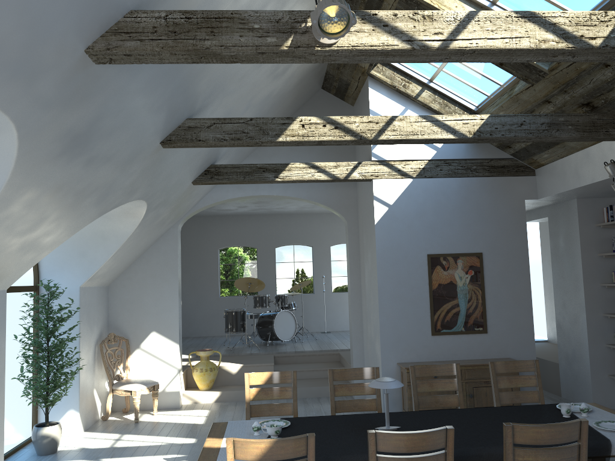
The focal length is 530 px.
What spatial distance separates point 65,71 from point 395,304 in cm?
498

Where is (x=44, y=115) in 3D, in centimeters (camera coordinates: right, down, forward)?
(-153, -67, 310)

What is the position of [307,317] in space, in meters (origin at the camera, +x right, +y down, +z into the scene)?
(0.01, 2.14, 13.14)

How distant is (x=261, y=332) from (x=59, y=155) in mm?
7784

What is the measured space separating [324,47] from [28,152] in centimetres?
192

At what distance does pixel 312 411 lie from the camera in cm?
732

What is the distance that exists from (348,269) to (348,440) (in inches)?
190

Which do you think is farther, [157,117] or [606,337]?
[606,337]

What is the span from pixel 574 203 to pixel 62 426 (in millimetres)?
7202

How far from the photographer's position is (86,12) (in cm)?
267

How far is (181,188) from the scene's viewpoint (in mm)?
6679

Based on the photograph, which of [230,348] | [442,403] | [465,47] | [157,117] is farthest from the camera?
[230,348]

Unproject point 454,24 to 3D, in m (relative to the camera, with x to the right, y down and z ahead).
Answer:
(0.85, -1.18, 3.06)

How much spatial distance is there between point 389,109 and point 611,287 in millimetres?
3723

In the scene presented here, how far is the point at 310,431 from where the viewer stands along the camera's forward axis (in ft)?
12.4

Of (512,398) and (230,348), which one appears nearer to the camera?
(512,398)

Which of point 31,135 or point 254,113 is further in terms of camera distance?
point 254,113

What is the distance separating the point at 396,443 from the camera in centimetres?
280

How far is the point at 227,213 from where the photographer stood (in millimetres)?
12906

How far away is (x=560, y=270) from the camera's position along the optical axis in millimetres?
7589

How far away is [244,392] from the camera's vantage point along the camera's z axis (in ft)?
26.6

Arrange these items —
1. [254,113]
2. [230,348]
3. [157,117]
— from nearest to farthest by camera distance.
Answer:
[157,117]
[254,113]
[230,348]

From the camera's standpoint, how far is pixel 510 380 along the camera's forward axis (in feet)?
16.0
